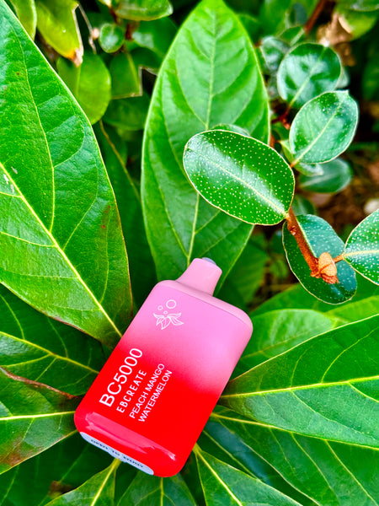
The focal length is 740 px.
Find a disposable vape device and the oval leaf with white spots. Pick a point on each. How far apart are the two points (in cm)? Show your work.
Disposable vape device: at (166, 373), depth ≈ 25.6 cm
Oval leaf with white spots: at (240, 175), depth ≈ 26.4 cm
Difference in the image plane ≈ 7.4 cm
Depth difference = 26.4 - 25.6 = 0.8 cm
Total distance = √(difference in the image plane² + depth difference²) = √(7.4² + 0.8²) = 7.4 cm
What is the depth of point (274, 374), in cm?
26.7
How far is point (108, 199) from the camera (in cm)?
27.4
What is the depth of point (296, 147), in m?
0.285
